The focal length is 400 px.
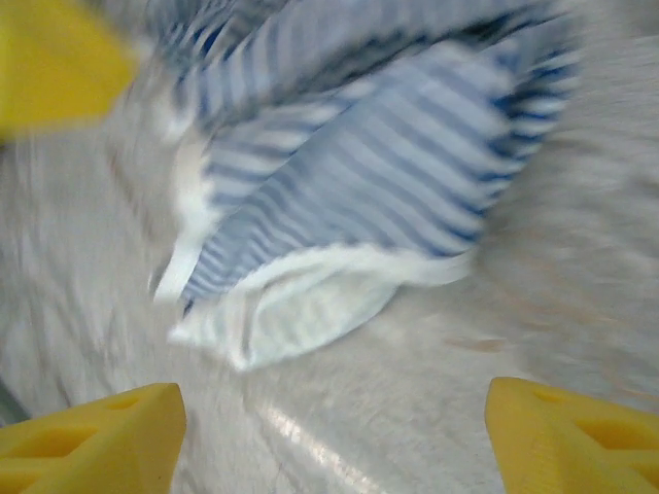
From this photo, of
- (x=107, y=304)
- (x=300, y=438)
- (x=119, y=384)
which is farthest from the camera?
(x=107, y=304)

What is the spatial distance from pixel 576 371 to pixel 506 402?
10.1 cm

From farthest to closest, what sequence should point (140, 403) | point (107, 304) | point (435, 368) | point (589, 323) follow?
point (107, 304)
point (435, 368)
point (589, 323)
point (140, 403)

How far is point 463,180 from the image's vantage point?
0.13m

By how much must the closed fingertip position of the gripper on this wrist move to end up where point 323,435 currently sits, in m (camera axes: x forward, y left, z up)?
(0.109, 0.005, -0.060)

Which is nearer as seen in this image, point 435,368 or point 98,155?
point 435,368

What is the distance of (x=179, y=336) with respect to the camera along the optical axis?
0.823 feet

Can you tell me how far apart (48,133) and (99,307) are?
20.9cm

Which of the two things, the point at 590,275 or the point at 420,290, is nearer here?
the point at 590,275

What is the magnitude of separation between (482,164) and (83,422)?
12.5 centimetres

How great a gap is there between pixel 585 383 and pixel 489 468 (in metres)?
0.05

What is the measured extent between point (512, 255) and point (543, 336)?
1.45 inches

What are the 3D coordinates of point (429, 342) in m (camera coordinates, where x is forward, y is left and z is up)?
(0.190, -0.047, -0.045)

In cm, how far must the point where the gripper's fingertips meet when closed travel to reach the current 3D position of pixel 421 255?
7.4

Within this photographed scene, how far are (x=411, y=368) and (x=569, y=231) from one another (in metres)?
0.09

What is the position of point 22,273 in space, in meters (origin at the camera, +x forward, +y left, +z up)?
(0.361, 0.280, -0.023)

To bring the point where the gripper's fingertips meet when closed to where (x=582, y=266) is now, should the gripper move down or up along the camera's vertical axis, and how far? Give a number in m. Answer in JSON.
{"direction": "up", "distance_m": 0.028}

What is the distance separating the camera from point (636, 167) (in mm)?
167

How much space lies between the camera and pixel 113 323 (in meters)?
0.29

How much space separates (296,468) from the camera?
0.675 ft

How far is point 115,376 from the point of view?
27.8 cm

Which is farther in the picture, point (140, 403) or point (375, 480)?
point (375, 480)

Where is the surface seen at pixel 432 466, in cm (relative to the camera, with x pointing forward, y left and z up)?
(17.7, -4.5, -9.8)

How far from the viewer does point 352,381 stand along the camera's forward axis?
20.2 centimetres

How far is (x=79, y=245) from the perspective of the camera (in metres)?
0.33

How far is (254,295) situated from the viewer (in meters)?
0.22

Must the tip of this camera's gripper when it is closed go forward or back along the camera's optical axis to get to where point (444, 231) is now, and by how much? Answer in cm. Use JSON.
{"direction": "forward", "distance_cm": 5.0}
